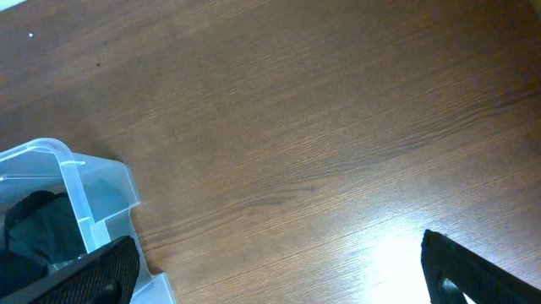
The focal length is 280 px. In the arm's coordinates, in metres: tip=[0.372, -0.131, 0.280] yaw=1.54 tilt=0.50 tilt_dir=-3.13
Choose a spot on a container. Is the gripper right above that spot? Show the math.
Container: at (40, 165)
Spot straight below the gripper: (274, 190)
Gap right in the picture ~ -0.266 m
Gap up in the picture ~ 0.033 m
Picture right, in the arm's axes = (cos(yaw), sin(yaw)) = (cos(1.54), sin(1.54)) = (0.031, 1.000)
Picture up, in the arm's axes = (-sin(yaw), cos(yaw)) = (-1.000, 0.031)
Move = gap right * picture right + gap up * picture up = -0.266 * (0.031, 1.000) + 0.033 * (-1.000, 0.031) = (-0.041, -0.265) m
New position = tip + move = (0.372, -0.131) + (-0.041, -0.265) = (0.331, -0.396) m
Length of the move = sqrt((-0.041)**2 + (-0.265)**2) = 0.268 m
Lined up (within 0.02 m)? 0.268 >= 0.02, so no
